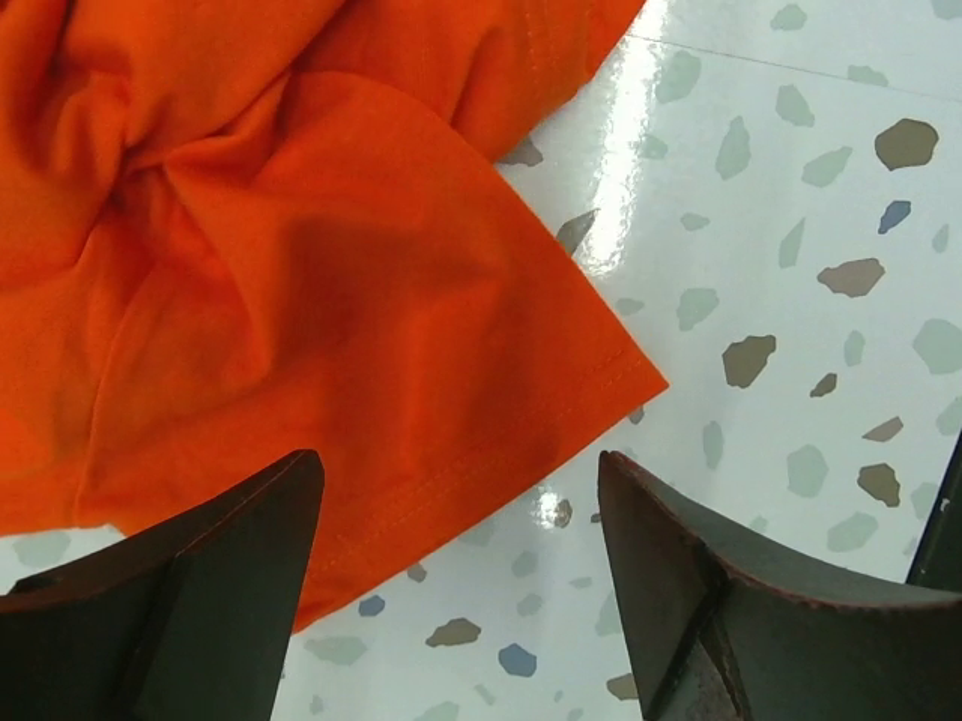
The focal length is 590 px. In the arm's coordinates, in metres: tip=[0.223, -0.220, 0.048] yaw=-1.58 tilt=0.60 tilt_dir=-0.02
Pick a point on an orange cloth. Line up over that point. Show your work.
Orange cloth: at (268, 248)
Where the gripper would land: (461, 419)
Gap right in the picture ~ -0.049 m
Gap up in the picture ~ 0.053 m
Picture right, in the arm's axes = (cos(yaw), sin(yaw)) = (cos(-1.58), sin(-1.58)) = (-0.009, -1.000)
Picture up, in the arm's axes = (-sin(yaw), cos(yaw)) = (1.000, -0.009)
Move = gap right * picture right + gap up * picture up = -0.049 * (-0.009, -1.000) + 0.053 * (1.000, -0.009) = (0.053, 0.049) m
Goal = tip + move = (0.223, -0.220) + (0.053, 0.049) = (0.276, -0.171) m
Length of the move = sqrt(0.053**2 + 0.049**2) = 0.072 m
Lined up before moving (within 0.02 m)? 0.072 >= 0.02, so no
